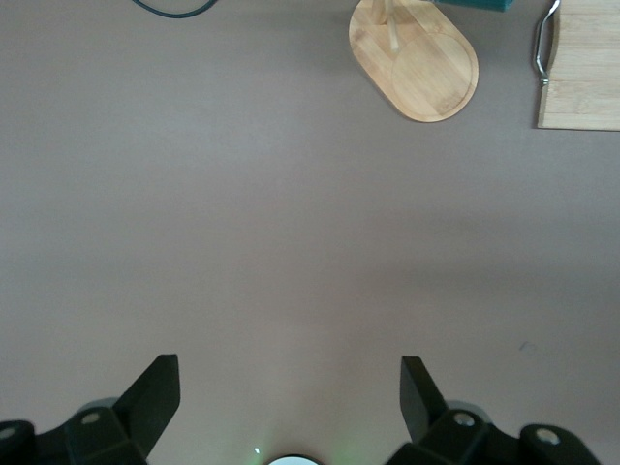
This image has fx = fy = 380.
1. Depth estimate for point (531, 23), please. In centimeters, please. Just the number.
54.9
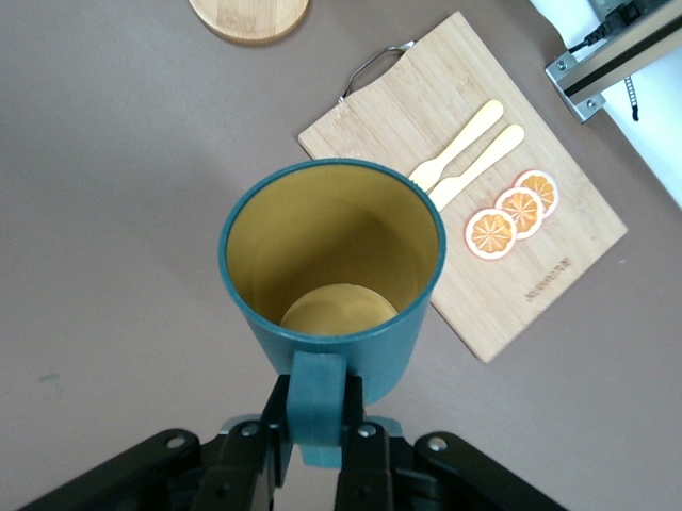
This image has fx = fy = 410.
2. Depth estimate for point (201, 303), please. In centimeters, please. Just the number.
44.3
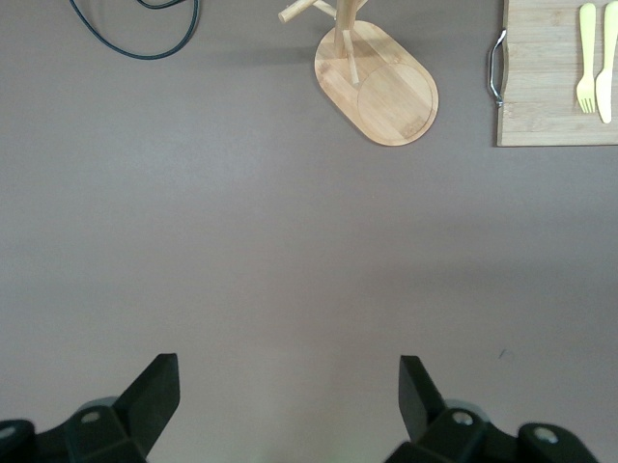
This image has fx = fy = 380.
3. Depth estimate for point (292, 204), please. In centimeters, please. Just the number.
63.2
